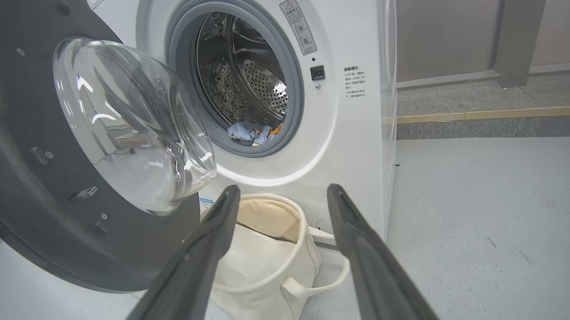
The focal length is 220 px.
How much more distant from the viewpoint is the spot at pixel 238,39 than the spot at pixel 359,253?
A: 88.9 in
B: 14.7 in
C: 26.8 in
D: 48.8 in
C
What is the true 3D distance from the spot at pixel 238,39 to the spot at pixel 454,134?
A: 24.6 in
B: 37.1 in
B
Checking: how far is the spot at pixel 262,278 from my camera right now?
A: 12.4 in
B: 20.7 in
B
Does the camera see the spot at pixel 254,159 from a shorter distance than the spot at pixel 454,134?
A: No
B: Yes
B
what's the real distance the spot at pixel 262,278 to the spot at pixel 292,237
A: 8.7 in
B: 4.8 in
B
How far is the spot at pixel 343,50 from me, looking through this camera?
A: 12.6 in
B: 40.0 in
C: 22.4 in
A
